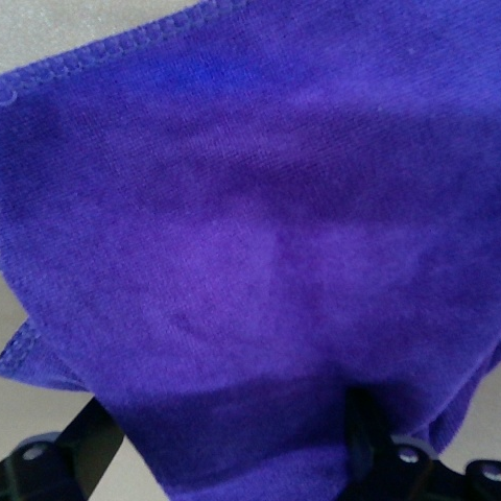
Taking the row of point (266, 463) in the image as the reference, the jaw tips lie above it.
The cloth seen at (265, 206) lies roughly 8 cm from the fingertips.
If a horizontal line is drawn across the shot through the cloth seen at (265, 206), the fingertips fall below it.
